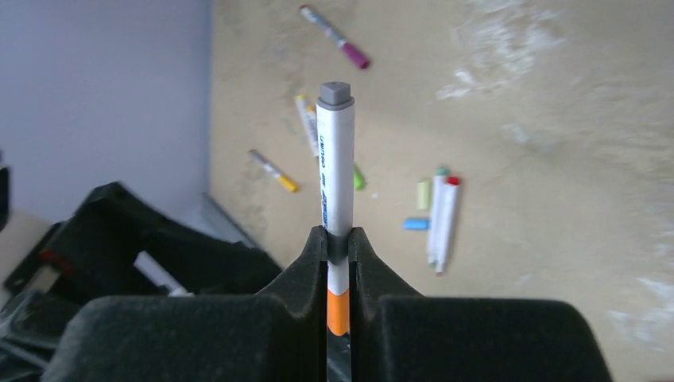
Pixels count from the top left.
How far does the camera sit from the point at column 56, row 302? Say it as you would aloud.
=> One hundred sixty millimetres
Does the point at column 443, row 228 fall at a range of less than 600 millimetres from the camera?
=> Yes
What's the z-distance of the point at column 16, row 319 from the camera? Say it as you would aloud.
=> One hundred forty-four millimetres
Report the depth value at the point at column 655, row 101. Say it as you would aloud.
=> Two hundred twenty-six millimetres
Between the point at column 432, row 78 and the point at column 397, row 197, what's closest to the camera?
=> The point at column 432, row 78
